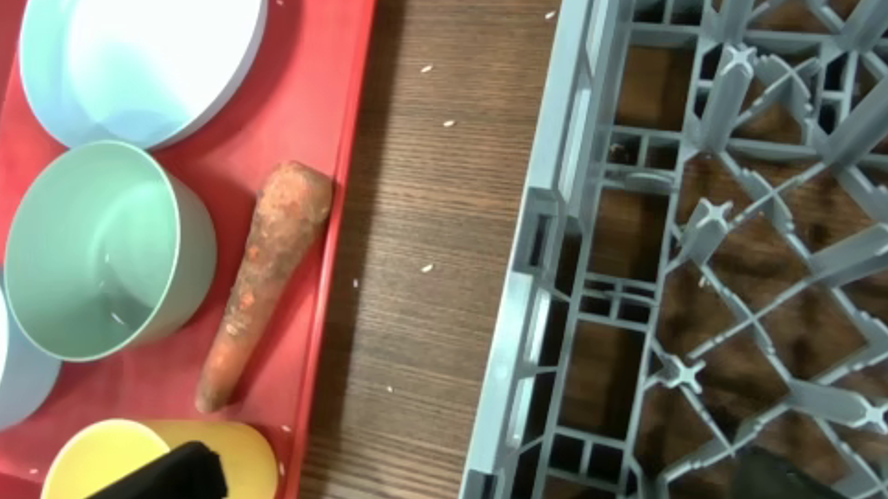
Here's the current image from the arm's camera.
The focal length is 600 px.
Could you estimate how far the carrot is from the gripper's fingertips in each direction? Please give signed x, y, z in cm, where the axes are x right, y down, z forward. -8.9, -6.4, 20.8
